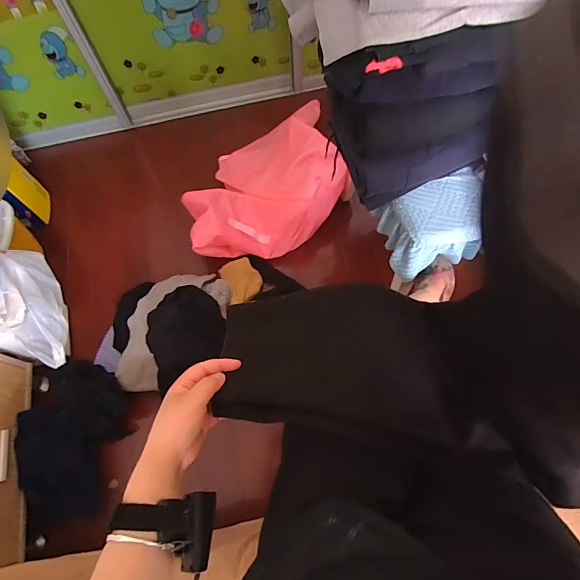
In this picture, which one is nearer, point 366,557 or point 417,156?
point 366,557

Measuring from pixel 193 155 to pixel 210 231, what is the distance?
0.725 meters

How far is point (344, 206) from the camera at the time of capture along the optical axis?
1334 mm

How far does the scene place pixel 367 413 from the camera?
0.449 meters

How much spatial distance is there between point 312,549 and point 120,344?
97.5 centimetres

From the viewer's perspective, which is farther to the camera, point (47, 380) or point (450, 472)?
point (47, 380)

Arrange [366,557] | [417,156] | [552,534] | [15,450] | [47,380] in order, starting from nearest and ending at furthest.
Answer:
[366,557] < [552,534] < [417,156] < [15,450] < [47,380]

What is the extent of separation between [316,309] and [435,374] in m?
0.173

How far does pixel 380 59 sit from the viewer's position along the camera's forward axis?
53.9 cm

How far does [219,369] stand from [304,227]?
81.4 cm

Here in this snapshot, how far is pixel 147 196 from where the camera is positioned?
1533mm

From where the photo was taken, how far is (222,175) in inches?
51.49

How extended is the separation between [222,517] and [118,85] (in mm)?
1445

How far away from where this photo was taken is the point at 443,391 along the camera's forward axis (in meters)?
0.467

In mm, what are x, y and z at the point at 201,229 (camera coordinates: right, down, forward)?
(-267, -183, 1116)

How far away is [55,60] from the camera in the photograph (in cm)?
117.3

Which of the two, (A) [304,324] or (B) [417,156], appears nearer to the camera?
(A) [304,324]

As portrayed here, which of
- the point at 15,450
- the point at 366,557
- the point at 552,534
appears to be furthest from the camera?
the point at 15,450

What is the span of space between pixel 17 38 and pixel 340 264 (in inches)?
48.87

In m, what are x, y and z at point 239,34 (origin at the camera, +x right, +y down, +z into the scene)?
(-0.181, -0.916, 1.325)

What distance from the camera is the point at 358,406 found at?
451 millimetres

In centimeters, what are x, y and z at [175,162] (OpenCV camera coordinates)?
(-51.0, -56.8, 164.2)

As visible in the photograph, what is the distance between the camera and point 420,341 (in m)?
0.486
